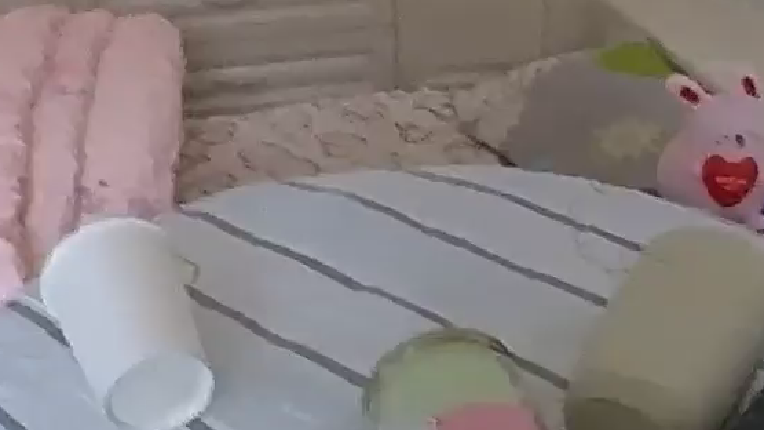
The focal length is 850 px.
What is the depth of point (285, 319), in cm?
44.6
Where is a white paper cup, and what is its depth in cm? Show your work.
Location: (112, 284)
Edge pixels: (76, 358), (187, 294)
Apparent size = √((187 − 76)² + (358 − 294)²) = 128 px
True size ≈ 6.0 cm
Distance = focal length × true size / apparent size = 850 × 6.0 / 128 = 39.8 cm
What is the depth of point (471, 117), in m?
1.614
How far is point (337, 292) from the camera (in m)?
0.465
